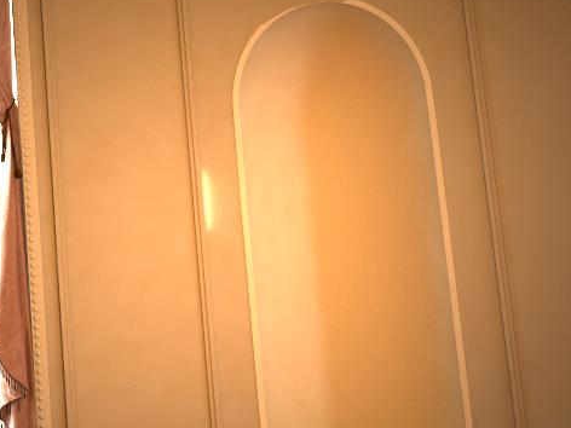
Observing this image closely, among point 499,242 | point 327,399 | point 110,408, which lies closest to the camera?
point 110,408

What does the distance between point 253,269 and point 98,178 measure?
855 mm

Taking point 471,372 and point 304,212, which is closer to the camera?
point 471,372

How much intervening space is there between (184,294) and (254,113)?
1.08 m

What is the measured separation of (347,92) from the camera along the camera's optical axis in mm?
5636

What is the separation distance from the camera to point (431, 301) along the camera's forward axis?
5256mm

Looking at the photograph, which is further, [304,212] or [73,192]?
[304,212]

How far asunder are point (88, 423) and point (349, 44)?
2.32 meters

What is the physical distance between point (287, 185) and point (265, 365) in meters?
0.97

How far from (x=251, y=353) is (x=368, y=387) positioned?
78 cm

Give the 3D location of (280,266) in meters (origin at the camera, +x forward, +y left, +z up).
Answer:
(5.38, 0.03, -0.26)

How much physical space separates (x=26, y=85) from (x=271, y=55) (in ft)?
4.26

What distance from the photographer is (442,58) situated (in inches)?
206

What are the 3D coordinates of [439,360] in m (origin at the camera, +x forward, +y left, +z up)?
(5.19, -0.74, -0.71)

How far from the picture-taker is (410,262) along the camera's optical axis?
212 inches

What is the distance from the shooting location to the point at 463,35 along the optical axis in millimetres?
5227

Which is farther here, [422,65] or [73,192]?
[422,65]

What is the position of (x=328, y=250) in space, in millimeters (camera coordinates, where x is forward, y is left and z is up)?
(5527, -217, -190)

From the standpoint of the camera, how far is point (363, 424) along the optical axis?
212 inches

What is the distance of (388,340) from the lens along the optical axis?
17.8ft

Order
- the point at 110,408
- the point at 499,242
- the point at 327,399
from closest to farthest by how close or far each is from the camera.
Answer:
the point at 110,408
the point at 499,242
the point at 327,399

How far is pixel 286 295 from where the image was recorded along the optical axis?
5.38 m

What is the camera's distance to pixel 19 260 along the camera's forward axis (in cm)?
460
